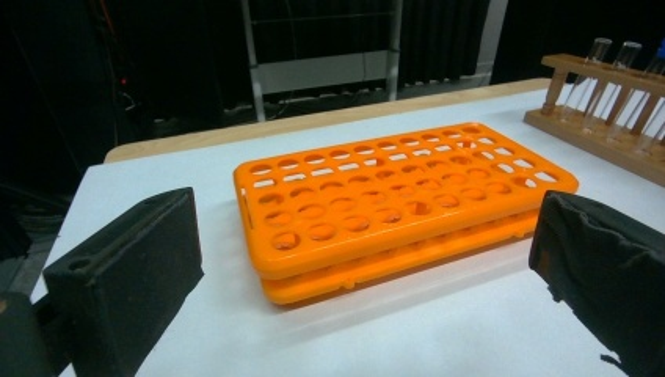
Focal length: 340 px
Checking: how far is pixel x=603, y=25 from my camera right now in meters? 1.07
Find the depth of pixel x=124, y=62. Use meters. 1.75
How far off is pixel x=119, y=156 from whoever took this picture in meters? 0.45
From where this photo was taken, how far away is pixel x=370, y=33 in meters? 2.15
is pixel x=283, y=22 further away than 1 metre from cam Yes.
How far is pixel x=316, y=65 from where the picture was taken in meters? 1.75
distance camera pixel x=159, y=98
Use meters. 1.82
